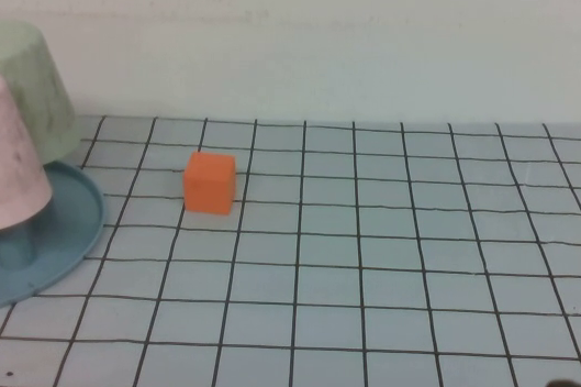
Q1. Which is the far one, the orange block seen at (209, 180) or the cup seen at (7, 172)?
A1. orange block

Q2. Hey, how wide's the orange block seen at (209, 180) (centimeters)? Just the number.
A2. 4.4

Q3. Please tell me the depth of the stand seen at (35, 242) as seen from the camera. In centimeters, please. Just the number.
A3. 50.8

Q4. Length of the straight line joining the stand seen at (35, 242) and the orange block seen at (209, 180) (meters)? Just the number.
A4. 0.139

